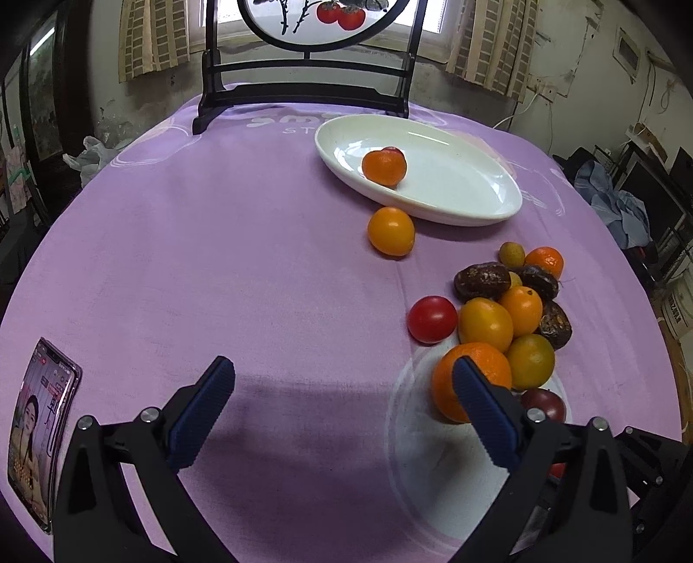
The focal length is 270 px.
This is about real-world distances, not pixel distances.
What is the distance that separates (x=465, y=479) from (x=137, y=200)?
371 millimetres

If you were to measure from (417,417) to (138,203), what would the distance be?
0.32 m

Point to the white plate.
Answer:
(471, 208)

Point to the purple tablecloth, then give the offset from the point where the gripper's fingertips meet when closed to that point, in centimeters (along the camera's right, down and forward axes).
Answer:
[225, 242], offset (-9.3, -6.8, 6.4)

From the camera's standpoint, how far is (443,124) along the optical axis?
17.03 inches

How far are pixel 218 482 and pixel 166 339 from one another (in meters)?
0.09

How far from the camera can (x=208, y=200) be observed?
223 millimetres

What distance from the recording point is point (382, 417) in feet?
0.44

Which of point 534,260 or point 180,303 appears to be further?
point 534,260

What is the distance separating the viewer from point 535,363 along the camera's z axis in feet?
0.42

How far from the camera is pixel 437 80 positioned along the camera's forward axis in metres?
0.78

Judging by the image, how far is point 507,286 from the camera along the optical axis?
0.531ft

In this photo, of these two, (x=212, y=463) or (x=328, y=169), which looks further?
(x=328, y=169)

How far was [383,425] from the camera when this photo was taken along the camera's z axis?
13.0 centimetres

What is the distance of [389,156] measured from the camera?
0.755ft

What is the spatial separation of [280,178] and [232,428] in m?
0.23

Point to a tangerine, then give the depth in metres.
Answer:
(384,166), 0.229 metres

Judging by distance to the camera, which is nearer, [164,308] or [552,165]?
[164,308]

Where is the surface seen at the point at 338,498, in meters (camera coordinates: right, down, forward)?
(-0.002, 0.108, 0.103)

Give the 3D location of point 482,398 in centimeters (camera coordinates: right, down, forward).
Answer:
(5.0, 4.1, 8.0)
